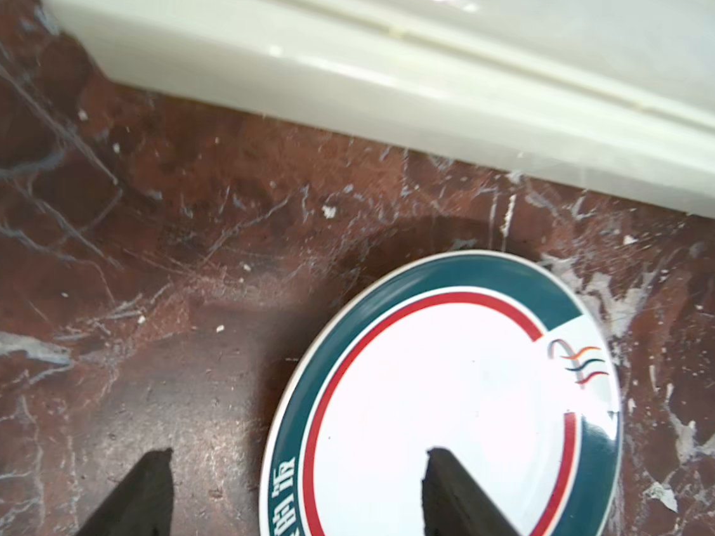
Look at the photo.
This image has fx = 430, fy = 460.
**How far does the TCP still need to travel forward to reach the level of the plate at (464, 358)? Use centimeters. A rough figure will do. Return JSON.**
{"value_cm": 9}

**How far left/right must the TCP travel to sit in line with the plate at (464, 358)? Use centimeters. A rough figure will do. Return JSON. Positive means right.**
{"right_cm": 8}

